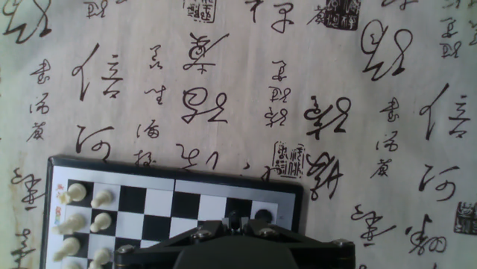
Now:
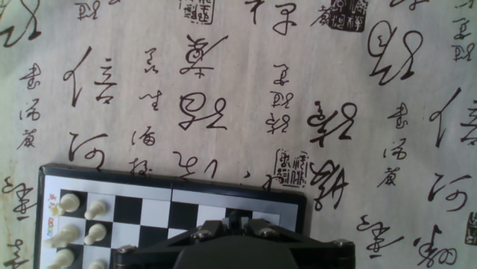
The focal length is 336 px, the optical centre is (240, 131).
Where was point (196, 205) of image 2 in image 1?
[198, 195]
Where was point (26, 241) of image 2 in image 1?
[33, 231]
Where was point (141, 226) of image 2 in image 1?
[144, 215]
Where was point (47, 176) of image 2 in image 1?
[55, 167]
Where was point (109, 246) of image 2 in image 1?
[113, 234]
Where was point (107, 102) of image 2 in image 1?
[114, 96]
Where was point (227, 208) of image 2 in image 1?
[228, 198]
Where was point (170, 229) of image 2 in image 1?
[173, 218]
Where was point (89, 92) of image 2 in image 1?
[97, 86]
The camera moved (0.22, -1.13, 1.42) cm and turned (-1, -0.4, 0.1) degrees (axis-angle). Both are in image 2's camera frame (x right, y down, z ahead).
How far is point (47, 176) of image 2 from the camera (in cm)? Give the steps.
Match in image 1: (55, 167)
Lens distortion: small
Without the rotation = (55, 167) rotated by (1, 0.4, -0.1) degrees = (58, 161)
Disparity in y = 161 − 176 = -15 px
Pixels from centre = 161 − 131 = 30 px
Depth = (focal length × move down − pixels from centre × move ahead) ÷ disparity = (336 × (-1.13) − 30 × 1.42) ÷ (-15) = (-379.68 − 42.6) ÷ (-15) = -422.28 ÷ (-15) = 28.2 cm
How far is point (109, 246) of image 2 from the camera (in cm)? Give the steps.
Match in image 1: (113, 234)
Lens distortion: small
Without the rotation = (113, 234) rotated by (1, 0.4, -0.1) degrees = (116, 228)
Disparity in y = 228 − 246 = -18 px
Pixels from centre = 228 − 131 = 97 px
Depth = (focal length × move down − pixels from centre × move ahead) ÷ disparity = (336 × (-1.13) − 97 × 1.42) ÷ (-18) = (-379.68 − 137.74) ÷ (-18) = -517.42 ÷ (-18) = 28.7 cm
